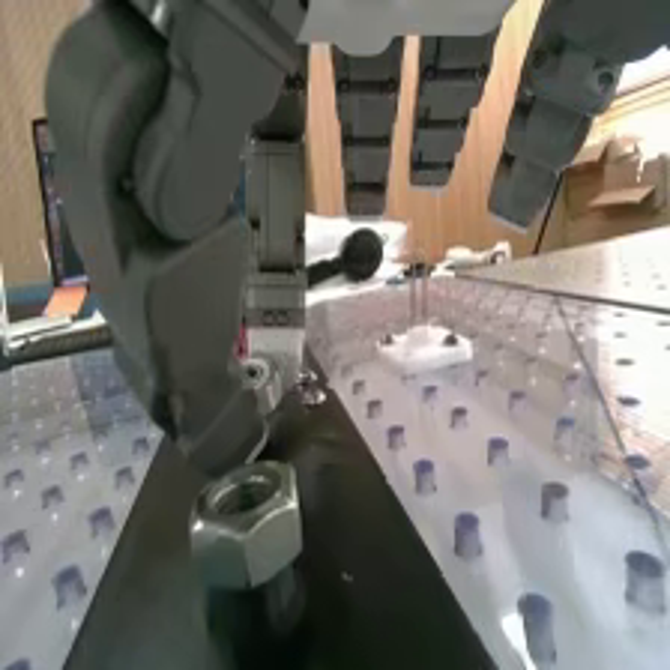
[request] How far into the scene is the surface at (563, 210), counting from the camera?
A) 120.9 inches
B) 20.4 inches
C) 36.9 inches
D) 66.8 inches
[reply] A
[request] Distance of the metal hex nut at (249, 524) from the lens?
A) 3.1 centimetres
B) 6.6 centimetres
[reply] B
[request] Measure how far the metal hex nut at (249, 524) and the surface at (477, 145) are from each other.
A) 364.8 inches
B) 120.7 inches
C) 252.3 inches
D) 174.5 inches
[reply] B
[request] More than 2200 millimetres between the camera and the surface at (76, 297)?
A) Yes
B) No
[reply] B
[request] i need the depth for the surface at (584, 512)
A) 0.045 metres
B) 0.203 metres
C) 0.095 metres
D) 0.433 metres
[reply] C
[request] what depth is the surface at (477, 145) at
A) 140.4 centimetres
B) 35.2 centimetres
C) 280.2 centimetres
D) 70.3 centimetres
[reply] C
